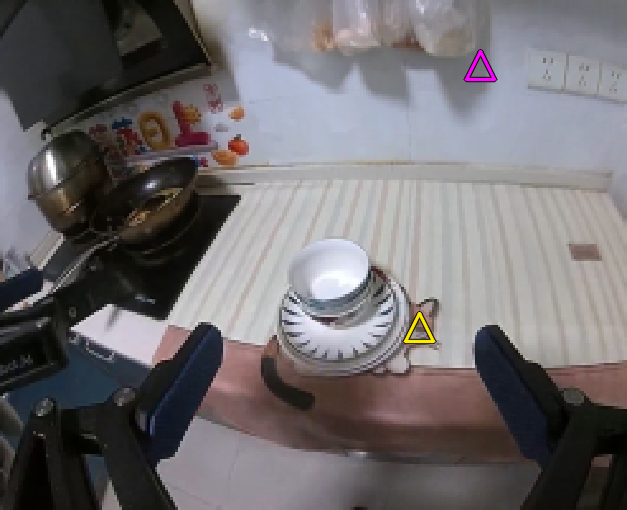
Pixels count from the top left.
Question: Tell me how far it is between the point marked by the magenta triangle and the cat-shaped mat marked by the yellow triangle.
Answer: 51.5 centimetres

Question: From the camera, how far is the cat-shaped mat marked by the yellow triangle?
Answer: 48.9 centimetres

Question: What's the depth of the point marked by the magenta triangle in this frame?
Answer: 50.7 centimetres

